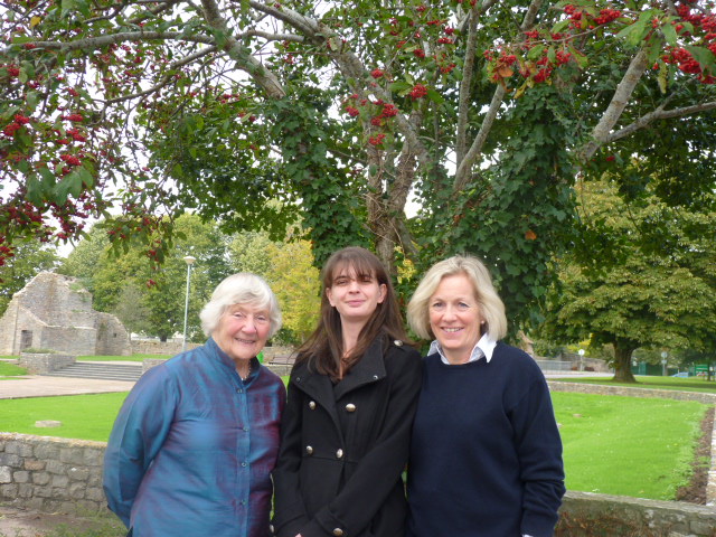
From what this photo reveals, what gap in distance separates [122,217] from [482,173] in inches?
138

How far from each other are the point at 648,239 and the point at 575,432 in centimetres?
616

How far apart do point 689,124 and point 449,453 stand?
6.94m

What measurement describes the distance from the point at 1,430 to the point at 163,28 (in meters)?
8.20

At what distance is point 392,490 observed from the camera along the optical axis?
2475 mm

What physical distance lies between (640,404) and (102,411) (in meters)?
14.9

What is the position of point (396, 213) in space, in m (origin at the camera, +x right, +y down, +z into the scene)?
(0.33, -0.47, 5.56)

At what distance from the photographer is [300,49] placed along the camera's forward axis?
7.19 metres

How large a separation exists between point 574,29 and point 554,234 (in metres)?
1.54

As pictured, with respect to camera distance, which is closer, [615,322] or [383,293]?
[383,293]

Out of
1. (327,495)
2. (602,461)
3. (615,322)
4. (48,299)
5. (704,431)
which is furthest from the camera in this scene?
(48,299)

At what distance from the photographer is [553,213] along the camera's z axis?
4.46m

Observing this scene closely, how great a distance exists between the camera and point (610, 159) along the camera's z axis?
22.4ft

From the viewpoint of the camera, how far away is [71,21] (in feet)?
14.9

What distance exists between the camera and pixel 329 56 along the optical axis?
5.61 metres

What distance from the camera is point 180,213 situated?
7.93m

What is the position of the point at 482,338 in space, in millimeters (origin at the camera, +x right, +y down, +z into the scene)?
(473, 265, 2482)

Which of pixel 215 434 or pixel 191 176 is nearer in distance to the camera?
pixel 215 434

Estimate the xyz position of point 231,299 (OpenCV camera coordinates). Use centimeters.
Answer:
(-51, 12, 265)

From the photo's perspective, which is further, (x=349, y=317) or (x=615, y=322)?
(x=615, y=322)

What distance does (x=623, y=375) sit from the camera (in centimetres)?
3195

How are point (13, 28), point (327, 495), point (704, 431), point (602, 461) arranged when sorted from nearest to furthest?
point (327, 495)
point (13, 28)
point (602, 461)
point (704, 431)

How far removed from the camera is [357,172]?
725cm
